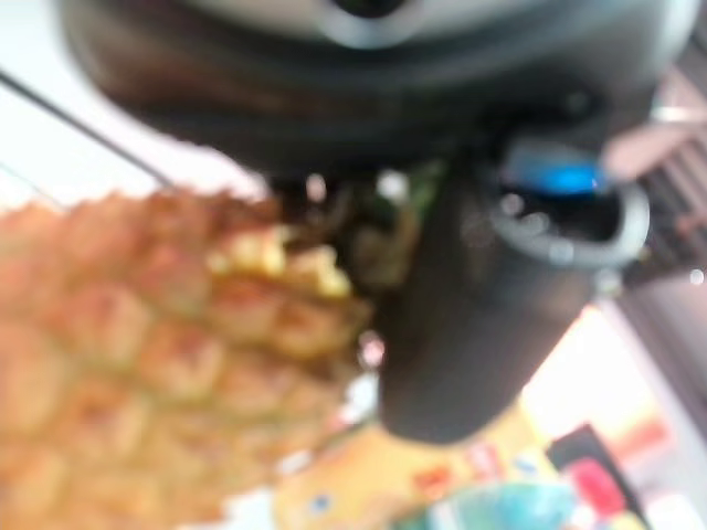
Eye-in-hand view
**Can you measure the point at x=250, y=265 to the point at x=438, y=149? In m, please. Digits only.**
0.060

**Give me the depth of the point at x=230, y=18. In m, please. Digits only.**
0.043

**Report the depth value at the point at x=202, y=223. In m, please. Digits only.**
0.095

**What is the distance between the point at x=355, y=369 and the point at x=235, y=297, measured point to point? In m, please. Digits only.**
0.037

**How far away does the point at x=235, y=297 sit from the point where this was shot? In m, please. Digits only.**
0.087

**Check if the point at x=349, y=305 is closer to camera than the point at x=438, y=149.**
nope

**does the point at x=355, y=369 sit further than 0.2m away from the lens**
nope

